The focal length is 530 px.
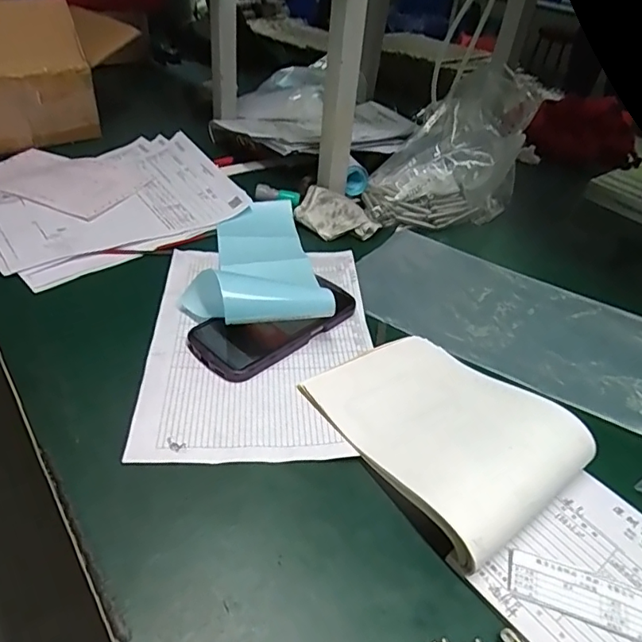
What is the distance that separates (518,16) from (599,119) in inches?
13.43

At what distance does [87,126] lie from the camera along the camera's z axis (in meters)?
0.89

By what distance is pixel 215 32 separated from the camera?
2.826 feet

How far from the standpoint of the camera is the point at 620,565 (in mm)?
358

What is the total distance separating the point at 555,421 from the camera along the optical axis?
0.41 metres

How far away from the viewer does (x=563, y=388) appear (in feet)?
1.60

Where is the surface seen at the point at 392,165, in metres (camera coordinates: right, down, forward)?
(0.103, -0.222, 0.750)

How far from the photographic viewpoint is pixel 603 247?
86.3cm

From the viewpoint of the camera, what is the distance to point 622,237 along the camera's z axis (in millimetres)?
845

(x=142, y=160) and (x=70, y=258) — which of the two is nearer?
(x=70, y=258)

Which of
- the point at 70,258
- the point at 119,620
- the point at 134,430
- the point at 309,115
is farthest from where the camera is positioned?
the point at 309,115

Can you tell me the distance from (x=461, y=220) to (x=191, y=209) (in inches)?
14.75

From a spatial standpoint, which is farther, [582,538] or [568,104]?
[568,104]

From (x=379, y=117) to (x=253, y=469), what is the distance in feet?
2.77

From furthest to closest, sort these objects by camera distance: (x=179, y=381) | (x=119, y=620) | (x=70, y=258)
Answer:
(x=70, y=258)
(x=179, y=381)
(x=119, y=620)

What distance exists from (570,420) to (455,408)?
0.09 meters

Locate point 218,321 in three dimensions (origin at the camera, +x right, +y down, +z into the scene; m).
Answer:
(-0.100, 0.000, 0.509)

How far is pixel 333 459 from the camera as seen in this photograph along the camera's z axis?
1.327 feet

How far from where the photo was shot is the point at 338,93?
26.19 inches

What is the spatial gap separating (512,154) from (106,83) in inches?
36.37

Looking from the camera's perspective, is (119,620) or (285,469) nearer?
(119,620)

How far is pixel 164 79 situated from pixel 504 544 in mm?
1261

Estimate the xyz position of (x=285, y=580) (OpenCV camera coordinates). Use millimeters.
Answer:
(-22, 164, 333)
